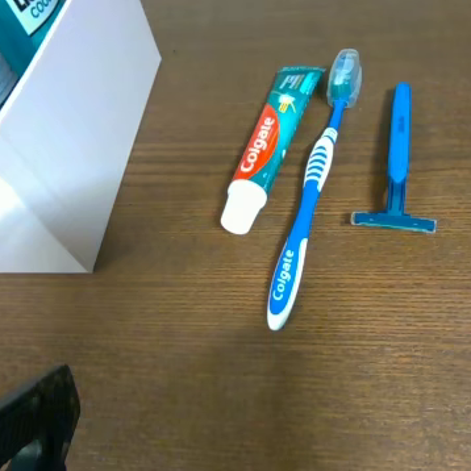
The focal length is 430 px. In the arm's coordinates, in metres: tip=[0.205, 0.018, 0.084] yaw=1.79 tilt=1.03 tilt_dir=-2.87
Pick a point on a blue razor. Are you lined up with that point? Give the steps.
Blue razor: at (392, 219)
Going straight down, the gripper lands at: (303, 449)
Error right in the image ≈ 0.050 m
Error up in the image ≈ 0.108 m
Image right, in the arm's axes = (cos(yaw), sin(yaw)) = (cos(1.79), sin(1.79)) = (-0.217, 0.976)
Image up, in the arm's axes = (-sin(yaw), cos(yaw)) = (-0.976, -0.217)
Move = error right * image right + error up * image up = 0.050 * (-0.217, 0.976) + 0.108 * (-0.976, -0.217) = (-0.116, 0.025) m
Target = tip + move = (0.205, 0.018) + (-0.116, 0.025) = (0.089, 0.043) m
Distance to move = sqrt((-0.116)^2 + 0.025^2) = 0.119 m
Lined up (within 0.02 m)? 0.119 >= 0.02, so no
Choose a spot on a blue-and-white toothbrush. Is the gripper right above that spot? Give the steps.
Blue-and-white toothbrush: at (345, 74)
Going straight down, the gripper lands at: (303, 449)
Error right in the image ≈ 0.033 m
Error up in the image ≈ 0.211 m
Image right, in the arm's axes = (cos(yaw), sin(yaw)) = (cos(1.79), sin(1.79)) = (-0.217, 0.976)
Image up, in the arm's axes = (-sin(yaw), cos(yaw)) = (-0.976, -0.217)
Move = error right * image right + error up * image up = 0.033 * (-0.217, 0.976) + 0.211 * (-0.976, -0.217) = (-0.213, -0.014) m
Target = tip + move = (0.205, 0.018) + (-0.213, -0.014) = (-0.008, 0.004) m
Distance to move = sqrt((-0.213)^2 + (-0.014)^2) = 0.213 m
Lined up (within 0.02 m)? 0.213 >= 0.02, so no
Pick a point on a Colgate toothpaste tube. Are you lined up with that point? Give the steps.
Colgate toothpaste tube: at (295, 82)
Going straight down, the gripper lands at: (303, 449)
Error right in the image ≈ 0.000 m
Error up in the image ≈ 0.219 m
Image right, in the arm's axes = (cos(yaw), sin(yaw)) = (cos(1.79), sin(1.79)) = (-0.217, 0.976)
Image up, in the arm's axes = (-sin(yaw), cos(yaw)) = (-0.976, -0.217)
Move = error right * image right + error up * image up = 0.000 * (-0.217, 0.976) + 0.219 * (-0.976, -0.217) = (-0.214, -0.048) m
Target = tip + move = (0.205, 0.018) + (-0.214, -0.048) = (-0.009, -0.030) m
Distance to move = sqrt((-0.214)^2 + (-0.048)^2) = 0.219 m
Lined up (within 0.02 m)? 0.219 >= 0.02, so no
